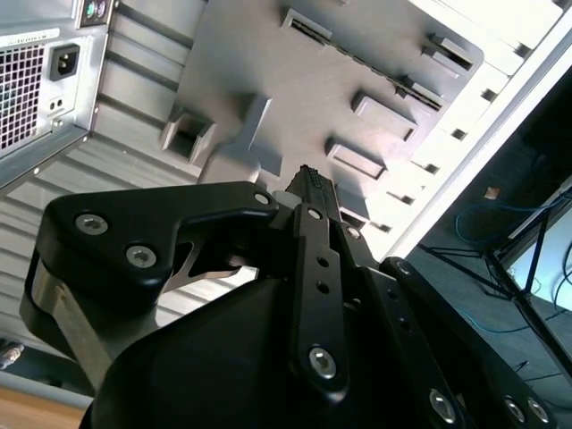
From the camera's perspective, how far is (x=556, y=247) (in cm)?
121.3

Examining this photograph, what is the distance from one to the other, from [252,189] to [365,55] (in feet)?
0.717

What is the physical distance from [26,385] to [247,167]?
976 millimetres

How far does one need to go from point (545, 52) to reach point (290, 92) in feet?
0.689

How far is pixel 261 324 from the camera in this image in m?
0.076

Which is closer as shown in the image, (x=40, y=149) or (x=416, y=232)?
(x=40, y=149)

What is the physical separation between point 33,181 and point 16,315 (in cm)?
22.9

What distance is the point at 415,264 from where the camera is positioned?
1425 millimetres

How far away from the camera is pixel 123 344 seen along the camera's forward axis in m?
0.068

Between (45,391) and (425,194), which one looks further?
(45,391)

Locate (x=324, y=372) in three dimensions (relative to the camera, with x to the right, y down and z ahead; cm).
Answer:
(0.7, 2.9, 6.4)

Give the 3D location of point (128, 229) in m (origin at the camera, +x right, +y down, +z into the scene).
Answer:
(-0.035, 0.004, 0.080)

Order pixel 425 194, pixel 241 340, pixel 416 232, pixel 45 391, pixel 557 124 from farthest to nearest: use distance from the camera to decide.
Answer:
pixel 557 124, pixel 45 391, pixel 416 232, pixel 425 194, pixel 241 340

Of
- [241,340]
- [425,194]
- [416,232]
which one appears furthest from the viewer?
[416,232]

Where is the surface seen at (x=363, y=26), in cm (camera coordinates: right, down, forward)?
(6.1, -14.5, 27.5)

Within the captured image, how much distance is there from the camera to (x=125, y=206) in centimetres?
8.6

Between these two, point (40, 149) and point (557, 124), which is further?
point (557, 124)

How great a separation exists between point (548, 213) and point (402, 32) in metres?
1.138

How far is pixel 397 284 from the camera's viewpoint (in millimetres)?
102

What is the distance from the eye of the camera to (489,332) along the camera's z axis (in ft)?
5.398

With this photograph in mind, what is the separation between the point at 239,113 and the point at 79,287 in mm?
263

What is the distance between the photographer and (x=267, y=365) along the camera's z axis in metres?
0.068

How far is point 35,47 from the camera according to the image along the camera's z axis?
0.230 meters
